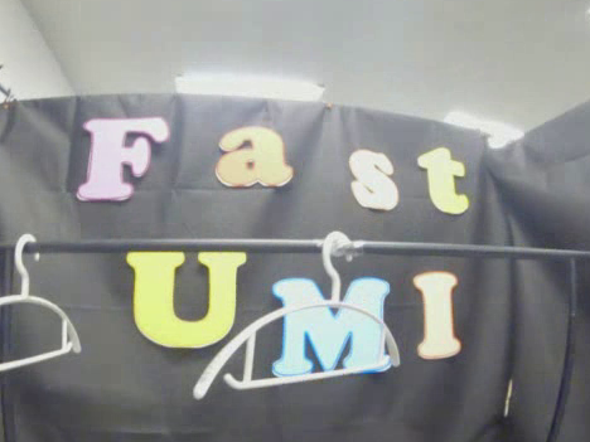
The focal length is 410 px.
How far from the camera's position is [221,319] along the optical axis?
1.08 metres

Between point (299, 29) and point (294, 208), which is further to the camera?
point (299, 29)

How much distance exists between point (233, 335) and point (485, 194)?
115.1cm

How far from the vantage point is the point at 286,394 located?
107.0 cm

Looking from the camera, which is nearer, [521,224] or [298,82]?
[521,224]

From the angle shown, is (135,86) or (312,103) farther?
(135,86)

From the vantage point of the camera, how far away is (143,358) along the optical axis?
98.5 cm

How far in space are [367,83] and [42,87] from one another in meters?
2.36

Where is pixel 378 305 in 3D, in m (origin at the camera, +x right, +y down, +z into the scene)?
(0.274, 0.288, 1.235)

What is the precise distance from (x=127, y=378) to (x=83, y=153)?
0.82 meters

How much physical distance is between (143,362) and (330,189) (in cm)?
84.1

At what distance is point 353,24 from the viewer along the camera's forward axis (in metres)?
2.42

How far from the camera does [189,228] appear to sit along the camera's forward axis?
3.818 feet

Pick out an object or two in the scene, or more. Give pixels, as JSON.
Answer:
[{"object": "dark rail", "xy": [283, 247]}]

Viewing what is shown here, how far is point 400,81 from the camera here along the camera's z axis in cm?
299.6

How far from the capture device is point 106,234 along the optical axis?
1.09 meters

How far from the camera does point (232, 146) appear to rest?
1295 mm

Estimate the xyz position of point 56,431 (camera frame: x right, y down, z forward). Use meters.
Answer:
(-0.638, 0.666, 0.830)
